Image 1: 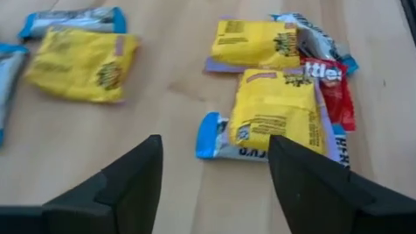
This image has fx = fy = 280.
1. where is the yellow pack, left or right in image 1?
Left.
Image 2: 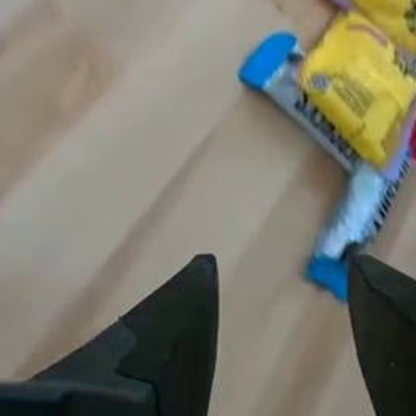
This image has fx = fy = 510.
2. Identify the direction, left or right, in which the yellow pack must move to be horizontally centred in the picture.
Left.
